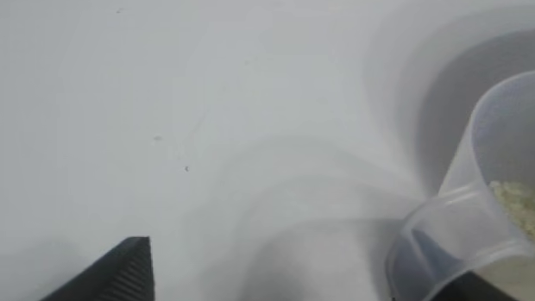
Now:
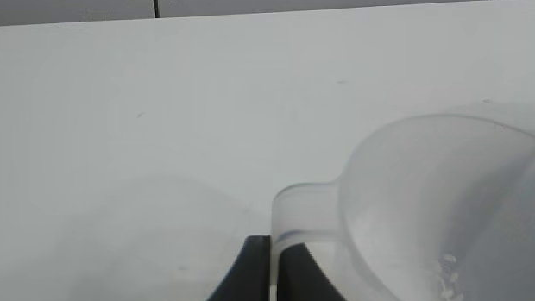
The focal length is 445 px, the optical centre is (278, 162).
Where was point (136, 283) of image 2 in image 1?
[120, 150]
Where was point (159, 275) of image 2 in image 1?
[142, 143]
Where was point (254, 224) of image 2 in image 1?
[237, 98]
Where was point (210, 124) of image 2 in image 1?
[194, 12]
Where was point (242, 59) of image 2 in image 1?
out of view
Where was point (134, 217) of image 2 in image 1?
[117, 96]
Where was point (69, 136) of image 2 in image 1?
[53, 29]
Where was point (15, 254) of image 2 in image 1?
[5, 131]
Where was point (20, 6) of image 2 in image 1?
out of view
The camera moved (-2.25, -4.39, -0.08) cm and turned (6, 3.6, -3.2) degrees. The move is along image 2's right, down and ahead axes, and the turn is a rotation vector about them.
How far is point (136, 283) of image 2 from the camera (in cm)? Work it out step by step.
Same point in image 1: (120, 150)
Lens distortion: small
Corrected for the turn = (120, 150) rotated by (-6, -3.6, 3.2) degrees = (87, 187)
Disparity in y = 187 - 283 = -96 px
Pixels from centre = 187 - 162 = 25 px
Depth = (focal length × move down - pixels from centre × move ahead) / disparity = (445 × (-4.39) - 25 × (-0.08)) / (-96) = (-1953.55 - (-2)) / (-96) = -1951.55 / (-96) = 20.3 cm
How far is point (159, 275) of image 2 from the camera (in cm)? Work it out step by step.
Same point in image 1: (142, 143)
Lens distortion: small
Corrected for the turn = (142, 143) rotated by (-6, -3.6, 3.2) degrees = (111, 181)
Disparity in y = 181 - 275 = -94 px
Pixels from centre = 181 - 162 = 19 px
Depth = (focal length × move down - pixels from centre × move ahead) / disparity = (445 × (-4.39) - 19 × (-0.08)) / (-94) = (-1953.55 - (-1.52)) / (-94) = -1952.03 / (-94) = 20.8 cm
